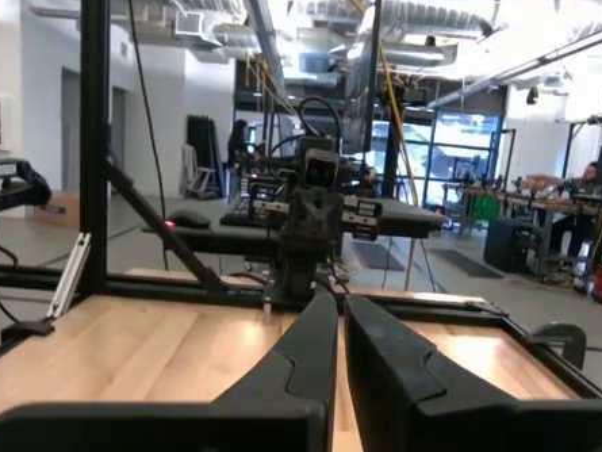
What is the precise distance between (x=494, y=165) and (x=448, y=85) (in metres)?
1.220

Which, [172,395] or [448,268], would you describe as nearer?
[172,395]

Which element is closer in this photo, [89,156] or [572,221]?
[89,156]

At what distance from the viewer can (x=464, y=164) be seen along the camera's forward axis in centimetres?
586.4

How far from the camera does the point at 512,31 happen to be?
487.5 cm

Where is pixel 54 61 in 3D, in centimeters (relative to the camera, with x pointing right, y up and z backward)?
(-289.7, 193.4, -517.8)

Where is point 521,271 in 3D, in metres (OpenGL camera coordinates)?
(2.557, -0.527, -5.046)

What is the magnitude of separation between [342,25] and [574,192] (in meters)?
3.217

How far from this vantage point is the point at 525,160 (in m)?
5.791

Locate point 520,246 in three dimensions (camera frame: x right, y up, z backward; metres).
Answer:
(2.545, -0.245, -5.061)

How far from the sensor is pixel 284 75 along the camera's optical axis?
557.0 centimetres

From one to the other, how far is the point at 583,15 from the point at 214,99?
425.6 cm

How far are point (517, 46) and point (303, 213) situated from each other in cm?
566.4

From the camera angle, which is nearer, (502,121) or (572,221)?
(572,221)

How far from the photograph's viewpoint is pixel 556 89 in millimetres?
5581

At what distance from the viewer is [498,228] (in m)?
5.289

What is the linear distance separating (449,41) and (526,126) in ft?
4.947

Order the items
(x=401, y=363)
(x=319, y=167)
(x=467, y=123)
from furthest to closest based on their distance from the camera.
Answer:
(x=467, y=123) → (x=319, y=167) → (x=401, y=363)

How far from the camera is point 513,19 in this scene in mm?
4572

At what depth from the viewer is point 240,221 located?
3.895ft

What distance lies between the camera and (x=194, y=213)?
114.0 centimetres

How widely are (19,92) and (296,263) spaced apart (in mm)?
5225

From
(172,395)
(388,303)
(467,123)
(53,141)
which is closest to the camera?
(172,395)
